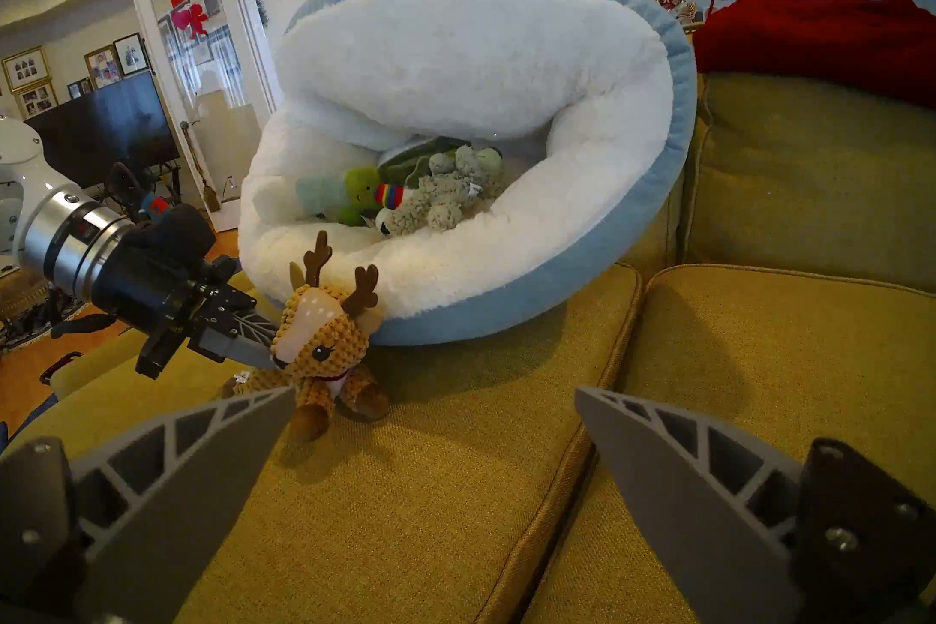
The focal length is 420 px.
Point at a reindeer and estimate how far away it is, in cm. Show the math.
Location: (322, 339)
Endpoints: (273, 338), (375, 330)
Apparent size = √((375 - 273)² + (338 - 330)²) = 102 px
Actual size ≈ 7.3 cm
Distance from the camera = focal length × actual size / apparent size = 420 × 7.3 / 102 = 30.1 cm
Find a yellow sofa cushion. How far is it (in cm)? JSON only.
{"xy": [794, 356], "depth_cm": 29.2}
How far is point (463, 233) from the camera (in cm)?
31.4
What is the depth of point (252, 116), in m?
3.217
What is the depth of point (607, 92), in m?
0.285
